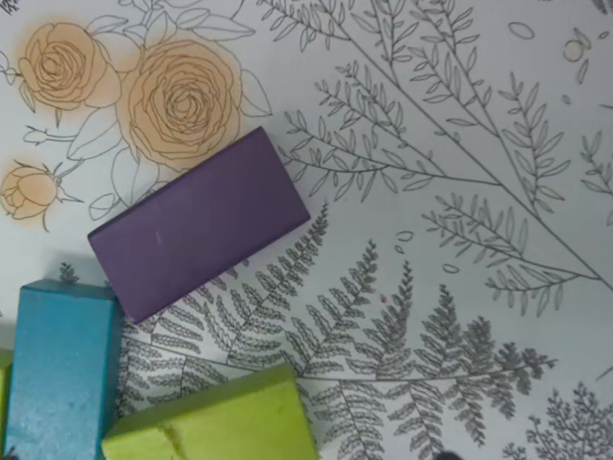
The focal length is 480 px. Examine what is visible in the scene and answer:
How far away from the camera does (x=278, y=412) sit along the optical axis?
0.142 metres

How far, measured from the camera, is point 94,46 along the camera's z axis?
143 mm

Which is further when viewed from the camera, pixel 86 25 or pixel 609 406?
pixel 609 406

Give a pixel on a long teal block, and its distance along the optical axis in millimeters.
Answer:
[60, 443], 137 millimeters

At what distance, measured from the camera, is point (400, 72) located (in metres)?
0.155

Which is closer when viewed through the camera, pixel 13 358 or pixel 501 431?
pixel 13 358

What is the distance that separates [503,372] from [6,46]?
0.186 m

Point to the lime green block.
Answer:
(210, 451)

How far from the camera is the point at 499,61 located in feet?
0.519

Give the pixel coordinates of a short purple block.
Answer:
[198,222]

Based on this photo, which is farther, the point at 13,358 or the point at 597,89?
the point at 597,89

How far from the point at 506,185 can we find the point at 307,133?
0.204ft

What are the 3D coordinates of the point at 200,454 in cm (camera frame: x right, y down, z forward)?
(-3.2, 6.1, 14.0)

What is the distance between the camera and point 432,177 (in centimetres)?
15.7

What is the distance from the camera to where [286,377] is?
0.470 ft

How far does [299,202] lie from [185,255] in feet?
0.119

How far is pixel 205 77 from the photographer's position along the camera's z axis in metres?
0.148

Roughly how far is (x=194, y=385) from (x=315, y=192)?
70 mm

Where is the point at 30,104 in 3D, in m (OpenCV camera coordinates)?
(-0.090, -0.039, 0.142)

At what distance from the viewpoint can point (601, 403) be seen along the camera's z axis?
6.58 inches
